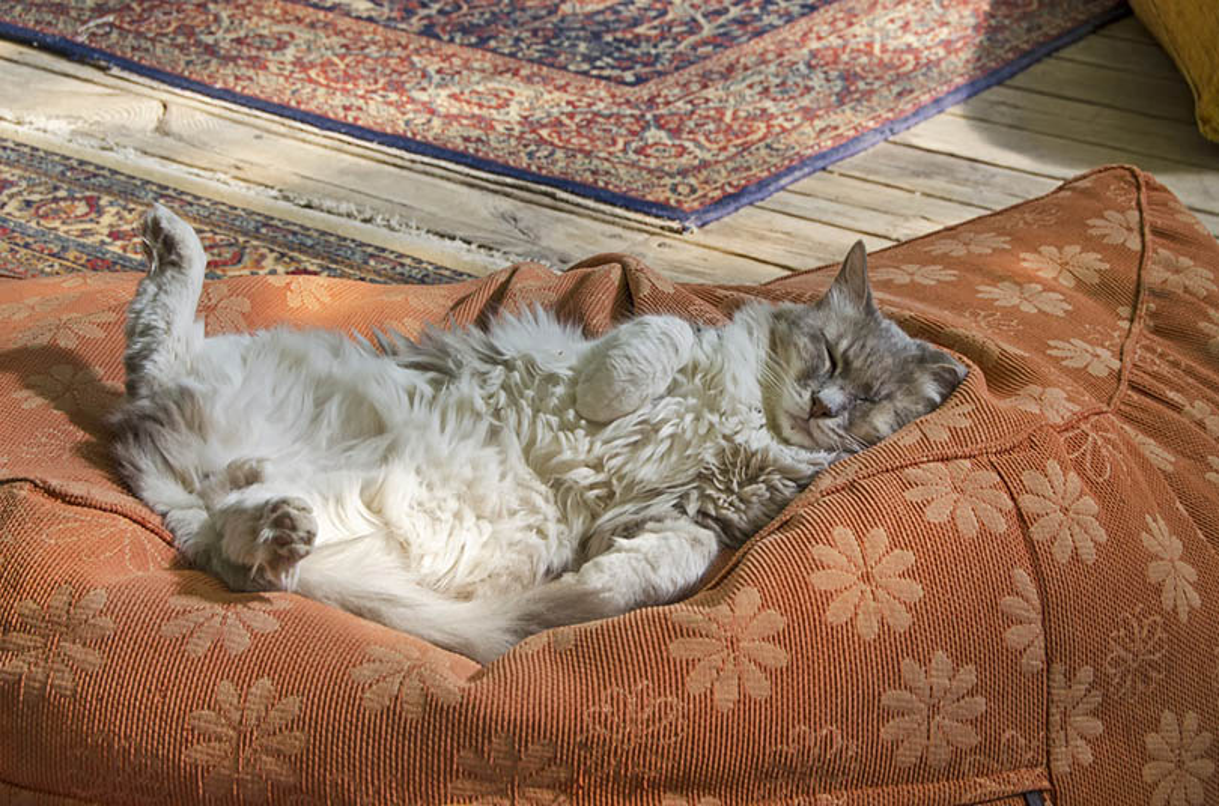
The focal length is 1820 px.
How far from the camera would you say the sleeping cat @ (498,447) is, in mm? 997 millimetres
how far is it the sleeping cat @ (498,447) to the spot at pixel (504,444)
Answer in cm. 0.4 centimetres
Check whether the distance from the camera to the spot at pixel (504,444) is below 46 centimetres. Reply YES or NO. NO
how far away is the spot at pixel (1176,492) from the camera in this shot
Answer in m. 1.015 metres
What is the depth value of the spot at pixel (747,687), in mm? 862 millimetres
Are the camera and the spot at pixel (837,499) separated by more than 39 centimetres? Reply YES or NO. YES
